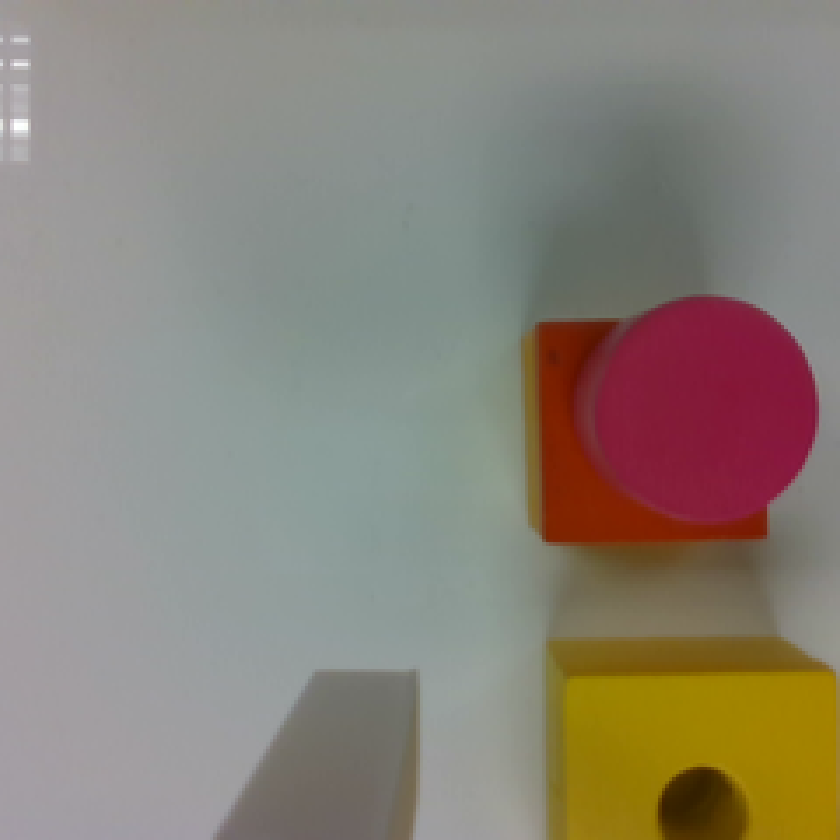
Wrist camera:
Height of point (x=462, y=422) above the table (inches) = 0
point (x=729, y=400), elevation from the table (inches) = 2
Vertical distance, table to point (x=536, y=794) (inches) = 0
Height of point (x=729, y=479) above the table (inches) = 2
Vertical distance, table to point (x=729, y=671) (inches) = 1
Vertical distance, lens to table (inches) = 9
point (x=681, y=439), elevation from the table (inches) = 2
